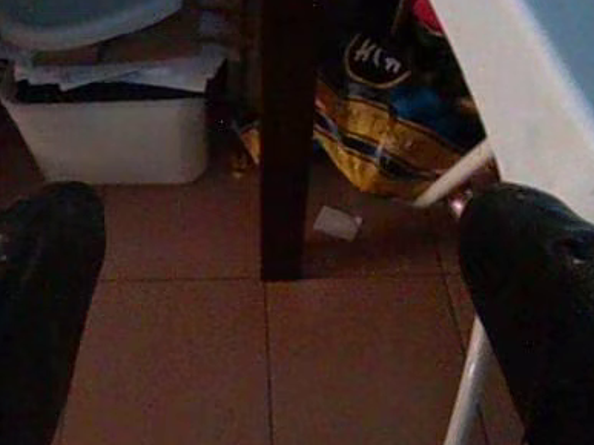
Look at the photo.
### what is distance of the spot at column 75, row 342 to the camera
About 0.088 m from the camera.

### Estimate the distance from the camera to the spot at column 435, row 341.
It's 0.888 m away.

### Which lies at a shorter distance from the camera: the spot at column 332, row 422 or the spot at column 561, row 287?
The spot at column 561, row 287 is nearer the lens.

